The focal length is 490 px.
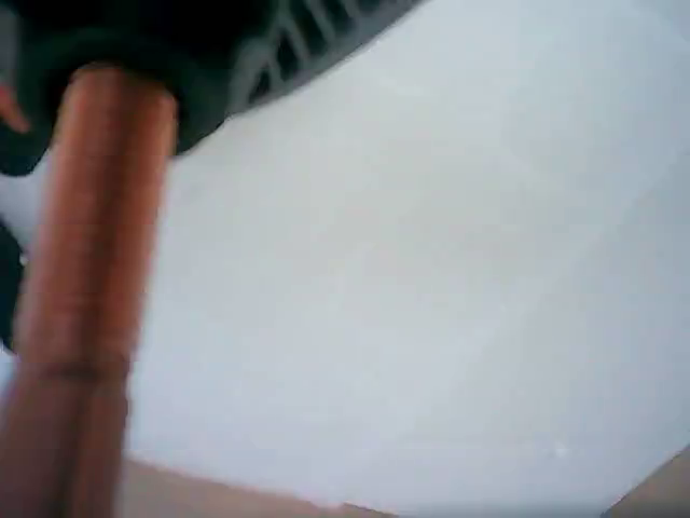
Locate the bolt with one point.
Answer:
(92, 271)

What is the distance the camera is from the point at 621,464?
0.630 ft

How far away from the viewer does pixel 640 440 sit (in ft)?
0.632

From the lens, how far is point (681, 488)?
7.29 inches
